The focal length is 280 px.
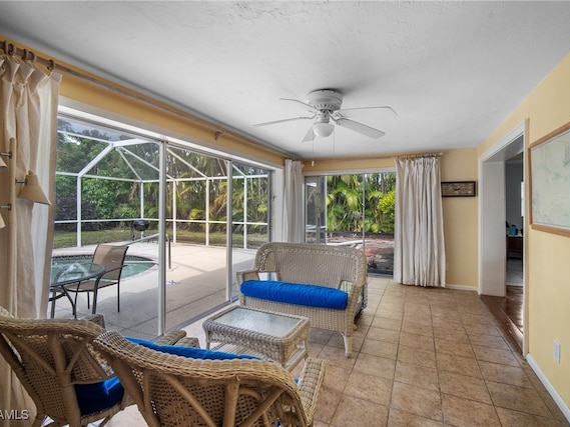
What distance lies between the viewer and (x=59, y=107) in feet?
6.14

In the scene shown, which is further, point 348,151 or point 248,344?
point 348,151

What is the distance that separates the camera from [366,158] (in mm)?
5158

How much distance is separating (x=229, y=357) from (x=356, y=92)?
221cm

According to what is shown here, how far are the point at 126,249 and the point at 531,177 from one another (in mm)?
3557

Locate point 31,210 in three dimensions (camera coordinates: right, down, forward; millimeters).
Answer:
(-1460, -17, 1593)

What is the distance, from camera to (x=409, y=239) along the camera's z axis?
4.70 meters

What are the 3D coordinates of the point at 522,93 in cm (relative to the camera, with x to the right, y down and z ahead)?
(200, -102, 240)

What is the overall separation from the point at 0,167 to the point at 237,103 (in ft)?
5.86

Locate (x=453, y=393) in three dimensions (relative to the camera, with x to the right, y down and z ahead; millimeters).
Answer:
(1200, 1287, 2024)

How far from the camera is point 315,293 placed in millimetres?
2698

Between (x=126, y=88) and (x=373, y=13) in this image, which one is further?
(x=126, y=88)

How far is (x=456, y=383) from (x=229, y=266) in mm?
2726

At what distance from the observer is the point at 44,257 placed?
168 centimetres

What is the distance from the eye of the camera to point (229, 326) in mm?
2068

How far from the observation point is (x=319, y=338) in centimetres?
288

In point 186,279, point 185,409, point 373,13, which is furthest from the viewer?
point 186,279

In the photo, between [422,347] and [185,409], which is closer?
[185,409]

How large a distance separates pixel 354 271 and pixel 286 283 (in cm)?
74

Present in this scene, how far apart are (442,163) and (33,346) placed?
5.23 m

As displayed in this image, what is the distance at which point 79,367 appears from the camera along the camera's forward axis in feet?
3.58

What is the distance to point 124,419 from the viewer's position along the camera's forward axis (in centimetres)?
174

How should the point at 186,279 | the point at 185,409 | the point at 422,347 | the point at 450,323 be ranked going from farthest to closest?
the point at 186,279 → the point at 450,323 → the point at 422,347 → the point at 185,409
